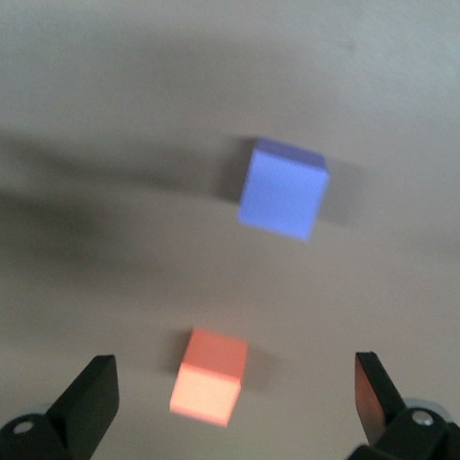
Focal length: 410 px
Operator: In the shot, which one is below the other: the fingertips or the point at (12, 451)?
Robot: the point at (12, 451)
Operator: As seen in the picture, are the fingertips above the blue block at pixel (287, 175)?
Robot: no
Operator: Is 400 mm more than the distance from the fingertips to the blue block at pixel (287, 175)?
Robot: yes
